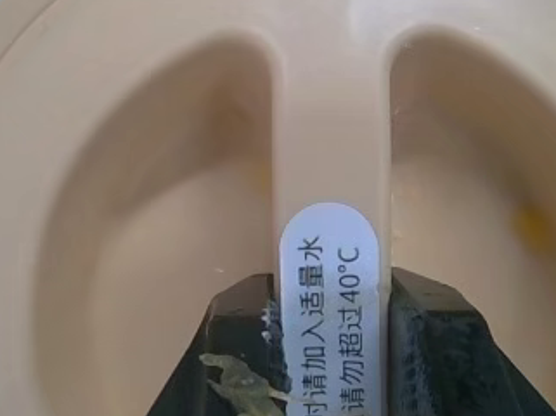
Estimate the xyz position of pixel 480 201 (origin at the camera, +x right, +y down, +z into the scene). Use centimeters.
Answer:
(3.6, -0.1, 12.2)

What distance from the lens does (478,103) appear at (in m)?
0.116

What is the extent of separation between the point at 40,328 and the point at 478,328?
6.6 centimetres

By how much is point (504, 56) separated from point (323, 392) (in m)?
0.060

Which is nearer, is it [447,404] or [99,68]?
[447,404]

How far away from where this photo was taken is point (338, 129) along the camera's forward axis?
3.94 inches

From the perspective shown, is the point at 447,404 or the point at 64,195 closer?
the point at 447,404

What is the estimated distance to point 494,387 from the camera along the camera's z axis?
7.2cm

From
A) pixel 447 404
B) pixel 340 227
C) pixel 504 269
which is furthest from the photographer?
pixel 504 269

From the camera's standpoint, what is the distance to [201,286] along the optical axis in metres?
0.119

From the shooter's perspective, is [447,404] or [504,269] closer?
[447,404]

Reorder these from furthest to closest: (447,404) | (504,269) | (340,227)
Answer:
(504,269)
(340,227)
(447,404)

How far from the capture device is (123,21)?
0.109 meters

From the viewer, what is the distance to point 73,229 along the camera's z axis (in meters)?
0.111

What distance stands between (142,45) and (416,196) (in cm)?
5.4

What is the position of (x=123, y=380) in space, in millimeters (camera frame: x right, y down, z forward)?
(-27, 30, 117)

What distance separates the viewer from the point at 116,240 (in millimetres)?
119

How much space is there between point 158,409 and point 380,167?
1.87 inches

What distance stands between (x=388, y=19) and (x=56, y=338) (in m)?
0.073

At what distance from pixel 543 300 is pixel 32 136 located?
0.292ft

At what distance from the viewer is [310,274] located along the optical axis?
9.4 centimetres

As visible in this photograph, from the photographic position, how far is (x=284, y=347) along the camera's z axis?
0.306 feet

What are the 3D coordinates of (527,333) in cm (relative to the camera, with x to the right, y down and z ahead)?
(4.3, 2.2, 11.6)
